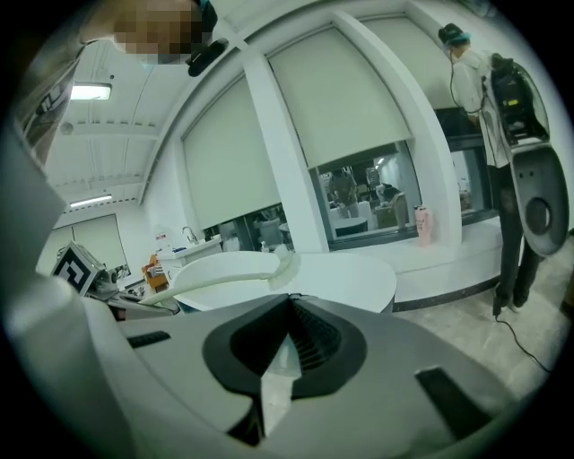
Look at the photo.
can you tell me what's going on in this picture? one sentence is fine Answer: it's a fisheye view over a grey and black gripper in a bright white room, with big windows behind pale blinds, a curved white surface, and people wearing head-mounted gear at the edges.
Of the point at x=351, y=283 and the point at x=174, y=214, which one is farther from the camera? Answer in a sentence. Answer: When the point at x=174, y=214 and the point at x=351, y=283 are compared by camera distance, the farther is the point at x=174, y=214.
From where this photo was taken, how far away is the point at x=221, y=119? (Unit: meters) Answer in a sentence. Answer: Relative to the camera, the point at x=221, y=119 sits at a depth of 1.22m.
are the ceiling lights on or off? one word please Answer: on
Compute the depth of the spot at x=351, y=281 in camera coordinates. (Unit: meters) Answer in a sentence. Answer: The estimated depth of the spot at x=351, y=281 from the camera is 0.68m.
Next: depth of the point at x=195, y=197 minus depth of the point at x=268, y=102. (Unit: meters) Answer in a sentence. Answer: From the viewpoint, the point at x=195, y=197 is farther than the point at x=268, y=102 by approximately 0.88m.
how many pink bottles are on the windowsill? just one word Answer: one
